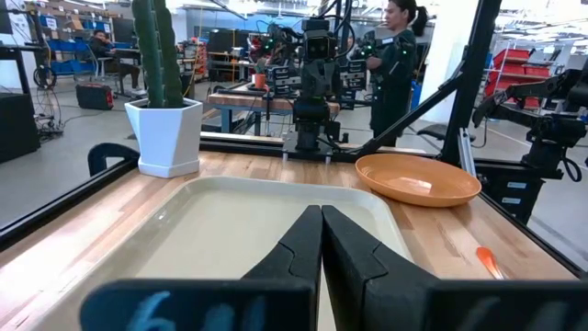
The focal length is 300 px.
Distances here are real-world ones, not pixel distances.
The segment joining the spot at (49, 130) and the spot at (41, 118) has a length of 0.20 m.
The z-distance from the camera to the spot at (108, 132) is 3.39 m.
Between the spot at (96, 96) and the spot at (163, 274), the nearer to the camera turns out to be the spot at (163, 274).
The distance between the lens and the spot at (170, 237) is 0.41 m.
